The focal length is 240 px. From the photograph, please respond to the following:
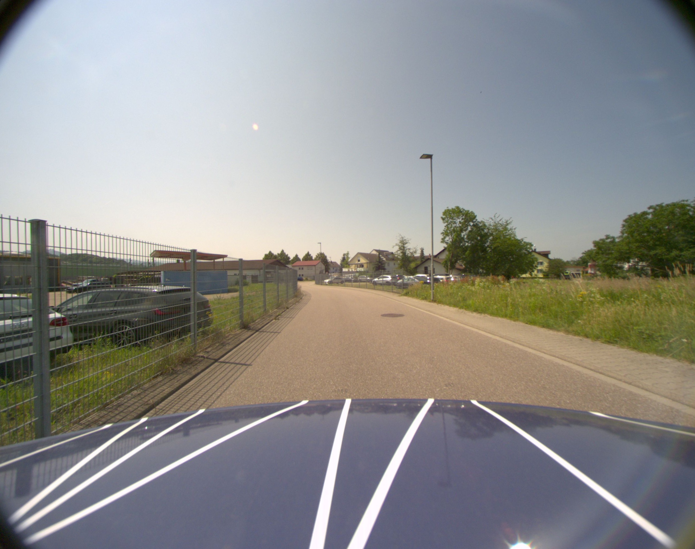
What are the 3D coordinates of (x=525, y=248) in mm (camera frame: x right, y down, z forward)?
(40342, -6673, 55828)

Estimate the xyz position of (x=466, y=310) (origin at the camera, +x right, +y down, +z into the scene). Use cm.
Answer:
(460, 127, 953)

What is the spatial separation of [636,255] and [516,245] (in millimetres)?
16445

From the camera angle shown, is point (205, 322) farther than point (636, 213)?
No

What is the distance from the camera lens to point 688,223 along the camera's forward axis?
30.8 meters

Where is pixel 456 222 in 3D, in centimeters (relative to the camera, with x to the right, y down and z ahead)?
(2238, -1135, 5092)

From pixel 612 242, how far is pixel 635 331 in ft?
162

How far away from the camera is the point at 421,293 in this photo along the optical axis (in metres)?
15.9

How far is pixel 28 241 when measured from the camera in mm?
2209

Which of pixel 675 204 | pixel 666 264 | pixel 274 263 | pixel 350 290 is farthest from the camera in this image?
pixel 274 263

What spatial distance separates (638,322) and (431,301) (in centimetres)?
818

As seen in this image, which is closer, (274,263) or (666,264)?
(666,264)

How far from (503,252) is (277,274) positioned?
52.0 metres

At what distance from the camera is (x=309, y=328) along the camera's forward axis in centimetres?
784

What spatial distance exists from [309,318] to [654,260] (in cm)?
5394

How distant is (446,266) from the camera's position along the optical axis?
5612 cm

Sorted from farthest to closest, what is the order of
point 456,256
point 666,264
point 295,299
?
point 456,256, point 666,264, point 295,299

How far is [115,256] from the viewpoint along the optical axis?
3.14 m

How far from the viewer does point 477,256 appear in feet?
169

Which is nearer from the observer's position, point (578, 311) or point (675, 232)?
point (578, 311)

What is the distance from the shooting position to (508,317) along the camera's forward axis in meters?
7.56

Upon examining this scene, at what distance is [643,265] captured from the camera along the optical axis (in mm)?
37079

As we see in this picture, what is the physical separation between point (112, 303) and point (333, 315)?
302 inches
